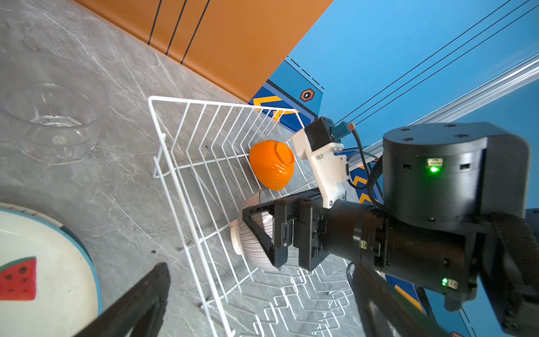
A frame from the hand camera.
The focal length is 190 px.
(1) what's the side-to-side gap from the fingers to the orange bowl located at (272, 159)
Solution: right 0.024 meters
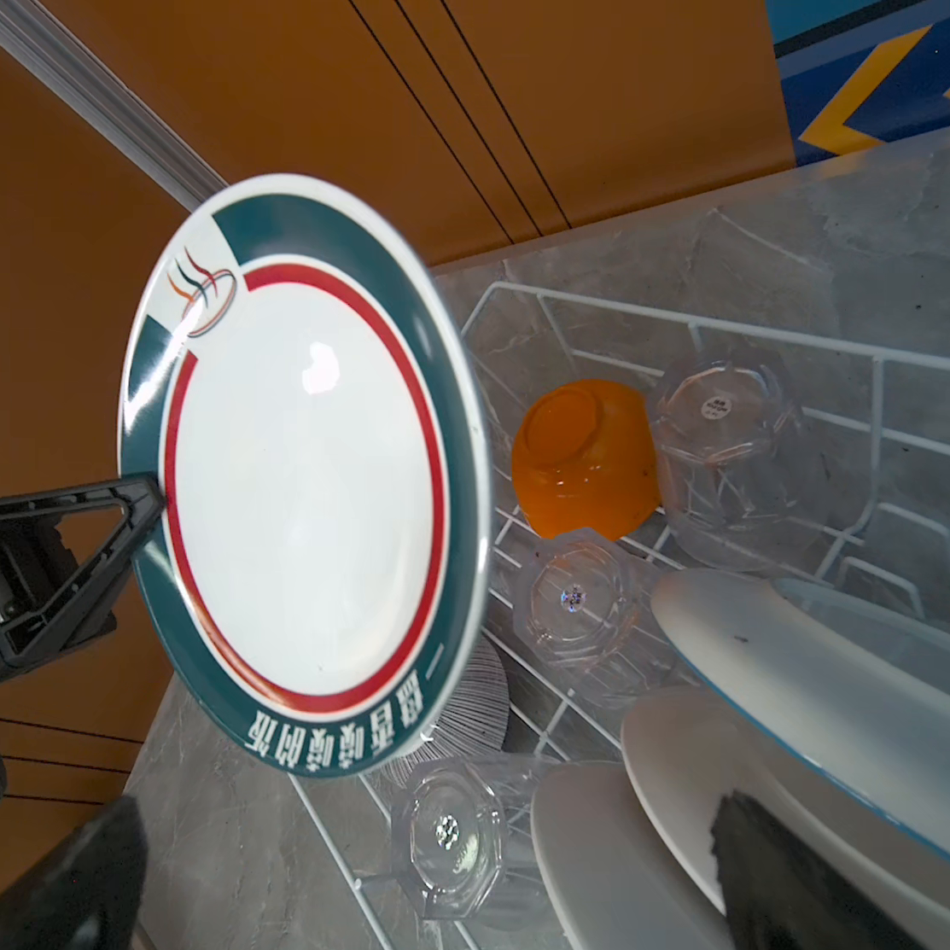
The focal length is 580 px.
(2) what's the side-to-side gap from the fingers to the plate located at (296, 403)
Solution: left 0.042 meters
